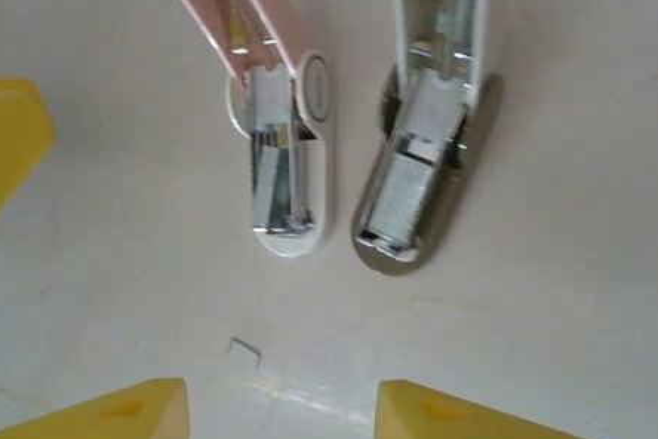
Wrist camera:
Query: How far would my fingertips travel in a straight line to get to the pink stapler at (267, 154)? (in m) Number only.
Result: 0.103
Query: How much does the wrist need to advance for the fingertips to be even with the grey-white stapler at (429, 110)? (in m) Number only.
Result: 0.085
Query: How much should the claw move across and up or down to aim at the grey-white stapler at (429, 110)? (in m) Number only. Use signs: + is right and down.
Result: [+0.040, -0.022]
